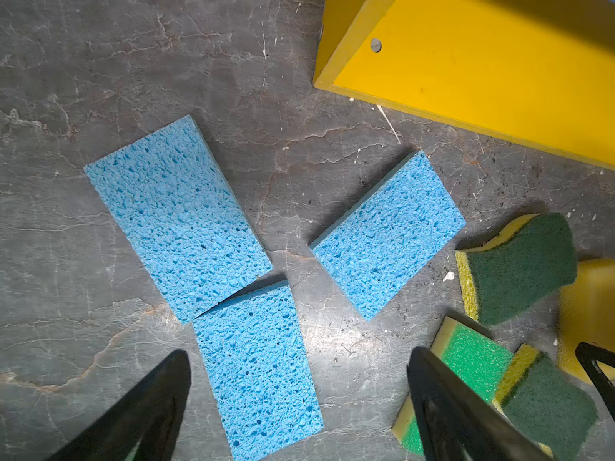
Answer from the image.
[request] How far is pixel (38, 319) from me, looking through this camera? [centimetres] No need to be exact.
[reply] ~18 centimetres
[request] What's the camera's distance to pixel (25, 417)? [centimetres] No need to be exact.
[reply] ~18 centimetres
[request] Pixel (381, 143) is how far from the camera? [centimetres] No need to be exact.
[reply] ~22 centimetres
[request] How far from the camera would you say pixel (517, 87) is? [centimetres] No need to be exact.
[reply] ~24 centimetres
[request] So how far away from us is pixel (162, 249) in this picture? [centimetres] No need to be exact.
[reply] ~18 centimetres
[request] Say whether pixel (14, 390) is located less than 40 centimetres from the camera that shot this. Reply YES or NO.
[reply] YES
